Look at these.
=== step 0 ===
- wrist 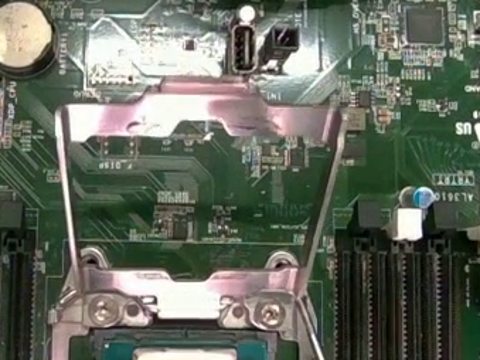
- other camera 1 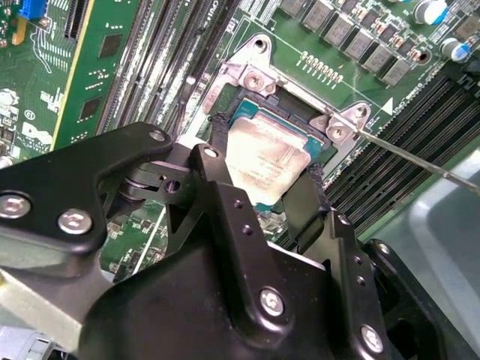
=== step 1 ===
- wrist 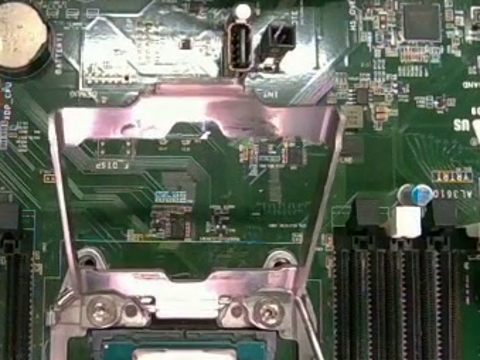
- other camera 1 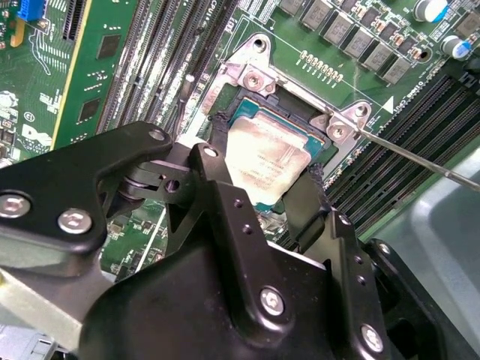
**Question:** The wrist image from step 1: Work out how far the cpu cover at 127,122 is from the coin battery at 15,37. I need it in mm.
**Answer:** 41

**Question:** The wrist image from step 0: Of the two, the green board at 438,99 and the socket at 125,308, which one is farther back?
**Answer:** green board

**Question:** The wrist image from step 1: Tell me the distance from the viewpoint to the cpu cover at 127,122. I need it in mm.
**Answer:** 161

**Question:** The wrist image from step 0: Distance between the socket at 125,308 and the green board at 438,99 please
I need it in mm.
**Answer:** 112

